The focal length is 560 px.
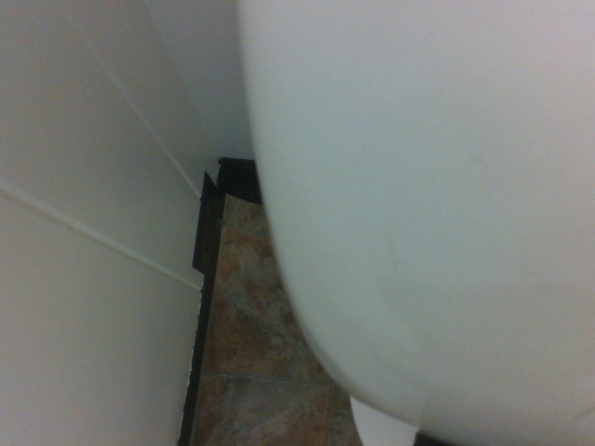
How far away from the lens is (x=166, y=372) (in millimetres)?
628

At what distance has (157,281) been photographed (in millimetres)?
578

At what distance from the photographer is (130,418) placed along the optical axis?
535 millimetres

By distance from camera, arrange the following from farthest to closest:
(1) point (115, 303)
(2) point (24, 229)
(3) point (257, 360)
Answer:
(3) point (257, 360), (1) point (115, 303), (2) point (24, 229)

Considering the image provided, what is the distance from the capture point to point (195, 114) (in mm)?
637

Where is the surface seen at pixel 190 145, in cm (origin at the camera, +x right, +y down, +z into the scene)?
(-12.2, -9.0, 64.4)

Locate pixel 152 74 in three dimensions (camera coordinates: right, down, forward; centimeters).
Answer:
(-13.1, -13.5, 51.2)

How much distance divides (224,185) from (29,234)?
1.442ft

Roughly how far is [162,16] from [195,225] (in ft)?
0.924

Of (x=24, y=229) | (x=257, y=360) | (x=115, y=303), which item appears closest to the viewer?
(x=24, y=229)

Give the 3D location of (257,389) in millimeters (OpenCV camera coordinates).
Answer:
(-50, 211, 720)

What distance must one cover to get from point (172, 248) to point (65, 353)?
22.7 cm

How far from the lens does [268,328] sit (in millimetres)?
741

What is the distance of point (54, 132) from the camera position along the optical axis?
1.202 feet

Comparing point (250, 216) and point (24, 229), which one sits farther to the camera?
point (250, 216)

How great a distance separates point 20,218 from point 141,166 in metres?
0.186

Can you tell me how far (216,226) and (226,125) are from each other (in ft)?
0.526

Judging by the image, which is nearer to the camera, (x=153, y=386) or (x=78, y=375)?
(x=78, y=375)

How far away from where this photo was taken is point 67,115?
380 mm

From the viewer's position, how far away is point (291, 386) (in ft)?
2.367

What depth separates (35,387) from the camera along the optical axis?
36.5 centimetres

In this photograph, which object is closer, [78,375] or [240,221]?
[78,375]
